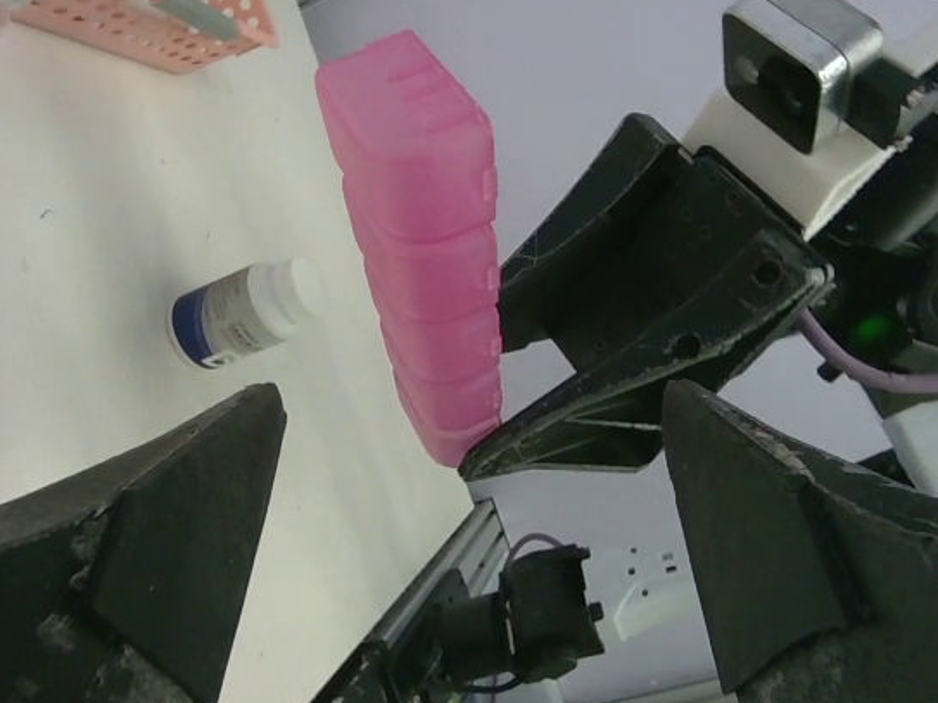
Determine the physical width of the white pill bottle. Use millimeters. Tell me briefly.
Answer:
Probably around 48 mm.
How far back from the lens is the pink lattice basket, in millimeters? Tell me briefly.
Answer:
Close to 438 mm.
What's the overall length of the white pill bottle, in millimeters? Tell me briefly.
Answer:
Estimated 93 mm.
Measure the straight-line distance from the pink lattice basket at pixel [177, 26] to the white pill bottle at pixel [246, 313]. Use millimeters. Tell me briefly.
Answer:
About 205 mm, straight-line.
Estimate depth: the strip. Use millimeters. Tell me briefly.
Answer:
I'd estimate 141 mm.
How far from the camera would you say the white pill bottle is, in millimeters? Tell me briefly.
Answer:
Around 388 mm.
